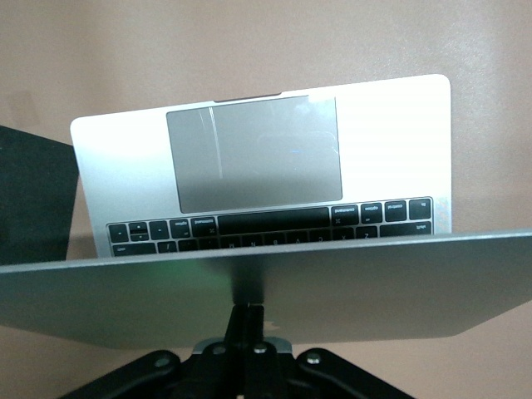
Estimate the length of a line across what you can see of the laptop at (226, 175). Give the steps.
Physical size ≈ 30.2 cm
Edges: (85, 191), (450, 152)
Size in pixels = sqrt((450 - 85)^2 + (191 - 152)^2) = 367 px
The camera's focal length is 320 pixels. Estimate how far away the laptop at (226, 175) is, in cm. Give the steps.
Depth = focal length * physical size / size in pixels = 320 * 30.2 / 367 = 26.3 cm
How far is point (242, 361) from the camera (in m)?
0.118
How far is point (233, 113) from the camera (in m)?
0.256
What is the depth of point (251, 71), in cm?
25.4
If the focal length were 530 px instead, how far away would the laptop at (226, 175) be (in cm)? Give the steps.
Depth = focal length * physical size / size in pixels = 530 * 30.2 / 367 = 43.6 cm
